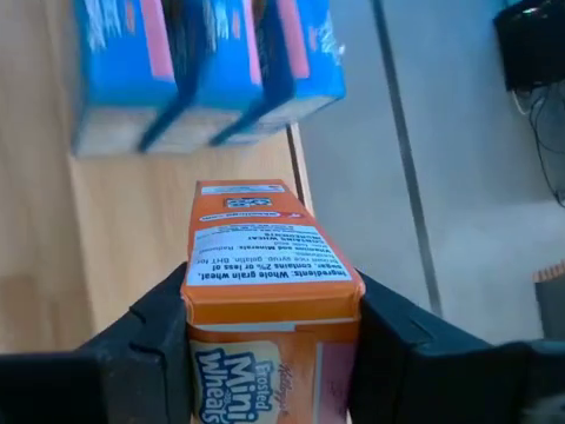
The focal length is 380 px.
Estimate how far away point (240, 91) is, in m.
0.196
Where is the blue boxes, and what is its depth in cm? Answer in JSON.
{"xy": [211, 71], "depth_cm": 19.3}
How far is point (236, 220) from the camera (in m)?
0.112
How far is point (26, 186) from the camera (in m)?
0.304
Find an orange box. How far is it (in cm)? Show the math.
Location: (274, 293)
Opposite edges: (184, 301), (359, 301)
Apparent span = 359 - 184 = 175 px
Physical span ≈ 3.7 cm
Distance = focal length · physical span / apparent span = 380 · 3.7 / 175 = 8.0 cm
